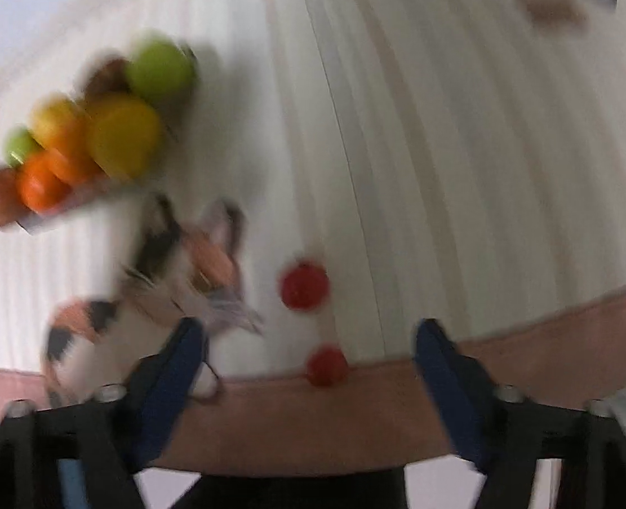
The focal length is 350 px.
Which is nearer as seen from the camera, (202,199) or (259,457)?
(259,457)

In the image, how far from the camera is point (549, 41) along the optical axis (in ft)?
0.67

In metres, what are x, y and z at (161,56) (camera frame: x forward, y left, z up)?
(0.216, 0.115, 0.149)

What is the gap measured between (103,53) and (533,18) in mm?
476

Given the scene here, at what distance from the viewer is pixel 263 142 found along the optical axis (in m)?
0.25

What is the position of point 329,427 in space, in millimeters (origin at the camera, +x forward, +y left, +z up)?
(217, -12, -118)

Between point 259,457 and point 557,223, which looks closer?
point 557,223

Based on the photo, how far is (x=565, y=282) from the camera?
0.19 meters

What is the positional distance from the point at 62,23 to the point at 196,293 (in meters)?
0.47

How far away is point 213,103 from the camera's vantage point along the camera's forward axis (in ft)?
0.88

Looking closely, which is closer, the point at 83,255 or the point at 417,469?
the point at 83,255

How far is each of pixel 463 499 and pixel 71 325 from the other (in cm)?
111.6

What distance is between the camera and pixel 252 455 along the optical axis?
8.92 inches

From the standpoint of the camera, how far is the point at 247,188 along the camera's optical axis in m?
0.25

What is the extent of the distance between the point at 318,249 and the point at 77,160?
213 mm

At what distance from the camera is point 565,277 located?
0.19 m

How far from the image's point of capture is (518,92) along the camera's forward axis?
8.25 inches

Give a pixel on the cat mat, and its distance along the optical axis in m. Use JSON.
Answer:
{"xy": [153, 277], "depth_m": 0.261}
